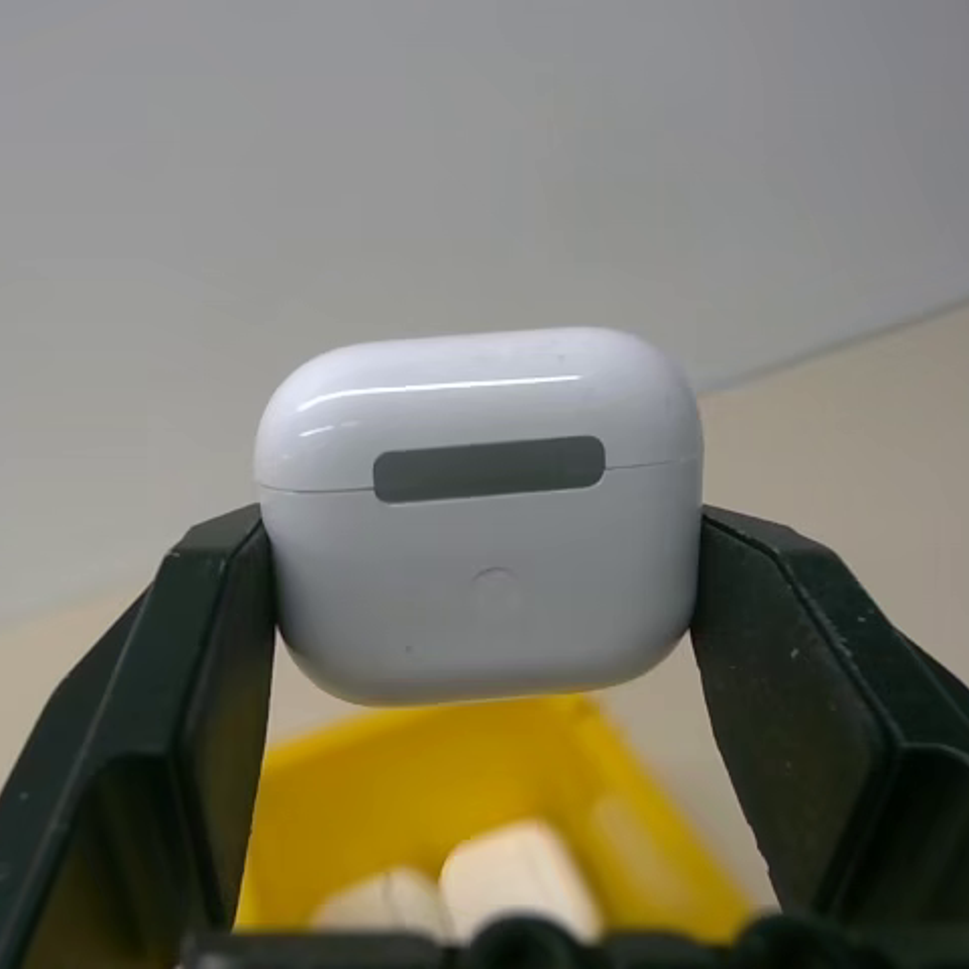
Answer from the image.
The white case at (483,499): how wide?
0.048 m.
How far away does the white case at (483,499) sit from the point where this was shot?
0.085 m.
